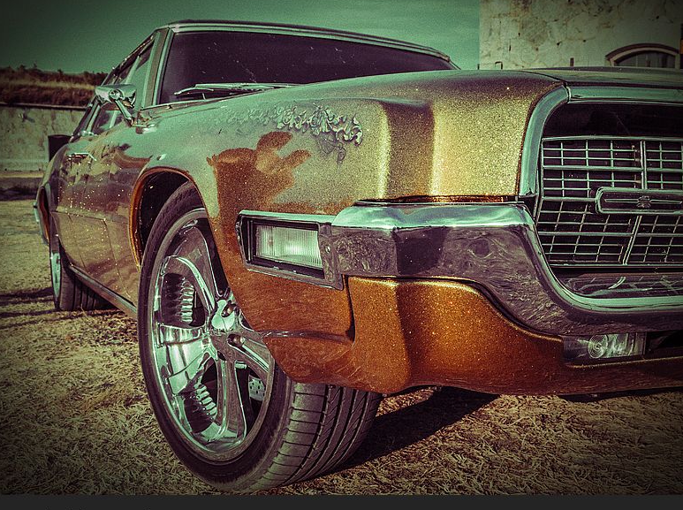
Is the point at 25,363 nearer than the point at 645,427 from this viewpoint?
No

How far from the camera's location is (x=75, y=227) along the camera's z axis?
334cm

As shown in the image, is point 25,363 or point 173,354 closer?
point 173,354

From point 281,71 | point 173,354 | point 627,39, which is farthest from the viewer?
point 627,39

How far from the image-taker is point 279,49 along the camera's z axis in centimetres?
283

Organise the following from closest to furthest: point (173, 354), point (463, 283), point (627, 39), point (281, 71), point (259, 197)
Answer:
point (463, 283), point (259, 197), point (173, 354), point (281, 71), point (627, 39)

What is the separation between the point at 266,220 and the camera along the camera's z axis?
1.57 metres

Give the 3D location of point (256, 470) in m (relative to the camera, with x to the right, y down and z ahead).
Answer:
(-0.23, 0.58, 1.77)

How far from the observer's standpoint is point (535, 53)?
621 cm

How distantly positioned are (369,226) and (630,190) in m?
0.66

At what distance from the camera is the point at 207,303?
2.04m

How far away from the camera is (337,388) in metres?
1.69

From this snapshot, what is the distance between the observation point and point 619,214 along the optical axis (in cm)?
156

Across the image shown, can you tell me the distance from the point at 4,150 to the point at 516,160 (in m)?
27.6

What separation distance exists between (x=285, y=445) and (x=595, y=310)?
831mm

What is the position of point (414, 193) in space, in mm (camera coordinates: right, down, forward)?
(150, -126, 1359)

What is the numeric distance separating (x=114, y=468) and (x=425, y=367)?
4.01 ft

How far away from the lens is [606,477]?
199 centimetres

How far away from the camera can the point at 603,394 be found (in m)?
2.48

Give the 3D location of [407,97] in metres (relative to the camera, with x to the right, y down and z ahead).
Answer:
(0.15, -0.35, 1.47)

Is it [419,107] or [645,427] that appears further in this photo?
[645,427]

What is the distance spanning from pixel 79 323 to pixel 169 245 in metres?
2.26

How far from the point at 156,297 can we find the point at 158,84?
40.1 inches
